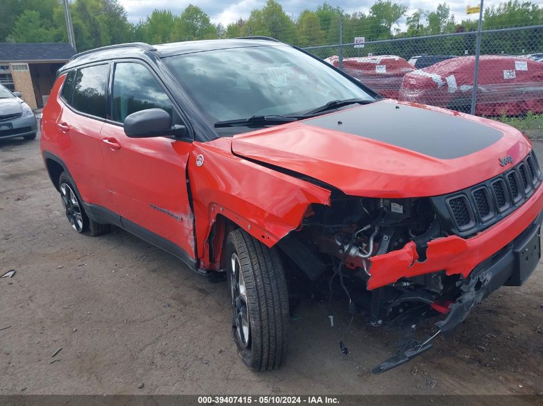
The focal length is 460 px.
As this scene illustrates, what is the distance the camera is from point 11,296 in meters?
3.99

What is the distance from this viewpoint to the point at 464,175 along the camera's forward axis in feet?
7.46

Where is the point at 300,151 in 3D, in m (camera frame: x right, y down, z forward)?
(0.15, -0.27, 2.46)

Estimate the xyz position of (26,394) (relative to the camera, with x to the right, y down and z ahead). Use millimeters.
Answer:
(-1478, 1160, 2793)

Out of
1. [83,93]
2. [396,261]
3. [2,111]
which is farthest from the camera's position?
[2,111]

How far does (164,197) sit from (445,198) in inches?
75.9

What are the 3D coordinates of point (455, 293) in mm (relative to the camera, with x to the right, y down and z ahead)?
(975, 480, 2453)

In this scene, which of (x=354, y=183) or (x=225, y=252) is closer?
(x=354, y=183)

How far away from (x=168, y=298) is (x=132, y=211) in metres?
0.77

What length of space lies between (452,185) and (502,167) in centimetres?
48

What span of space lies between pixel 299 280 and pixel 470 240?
1.13m

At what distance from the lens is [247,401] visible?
261 centimetres

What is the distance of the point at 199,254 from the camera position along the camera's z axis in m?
3.16

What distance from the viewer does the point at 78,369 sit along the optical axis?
9.80 ft

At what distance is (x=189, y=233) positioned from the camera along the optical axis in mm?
3170

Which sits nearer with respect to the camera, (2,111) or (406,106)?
(406,106)

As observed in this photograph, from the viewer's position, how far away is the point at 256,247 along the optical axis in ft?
8.66

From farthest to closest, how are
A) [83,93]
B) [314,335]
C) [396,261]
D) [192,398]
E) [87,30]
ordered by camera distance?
[87,30] → [83,93] → [314,335] → [192,398] → [396,261]

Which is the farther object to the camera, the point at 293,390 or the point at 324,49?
the point at 324,49

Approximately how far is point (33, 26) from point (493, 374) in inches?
2585

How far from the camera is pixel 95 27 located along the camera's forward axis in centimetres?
6166

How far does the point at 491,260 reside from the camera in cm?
240

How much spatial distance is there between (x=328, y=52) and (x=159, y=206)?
11.8m
